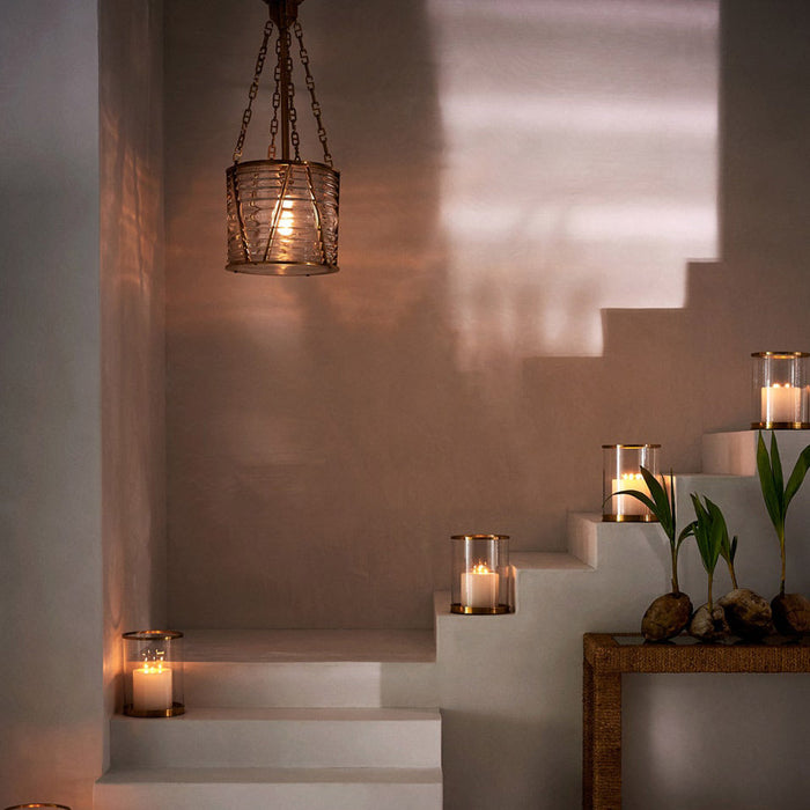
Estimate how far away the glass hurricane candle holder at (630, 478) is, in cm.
281.8
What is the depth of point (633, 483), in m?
2.79
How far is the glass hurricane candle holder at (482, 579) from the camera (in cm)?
275.8
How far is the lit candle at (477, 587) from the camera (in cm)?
271.9
